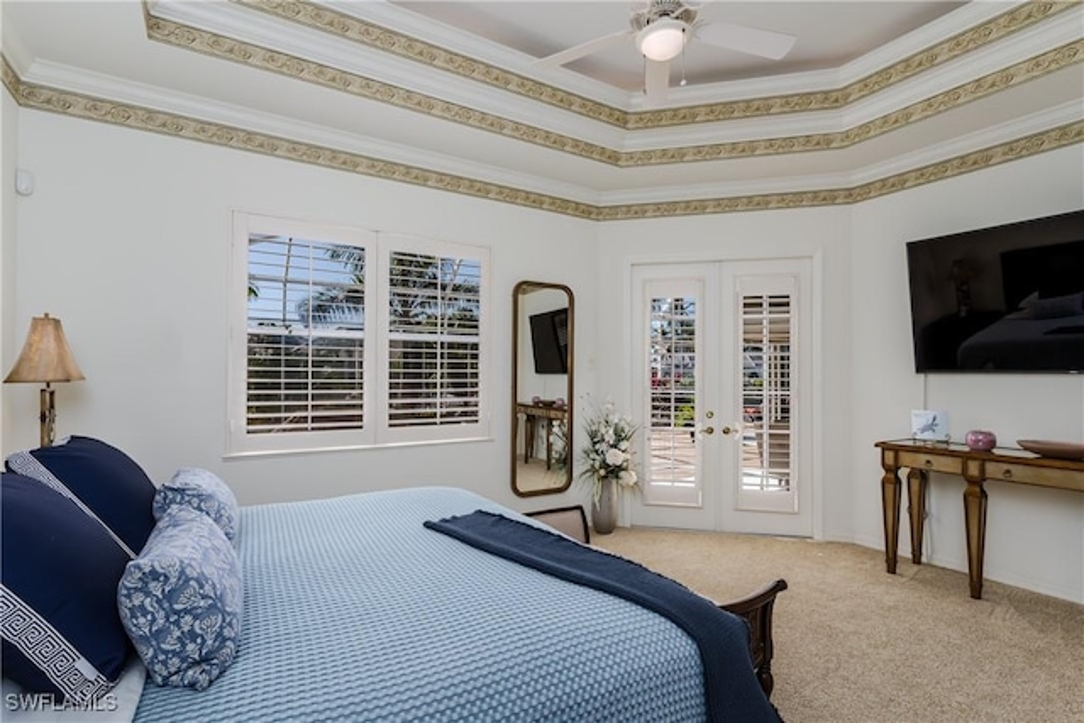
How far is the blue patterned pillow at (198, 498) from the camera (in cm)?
202.1
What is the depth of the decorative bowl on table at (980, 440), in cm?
328.3
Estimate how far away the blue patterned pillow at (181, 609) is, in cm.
118.8
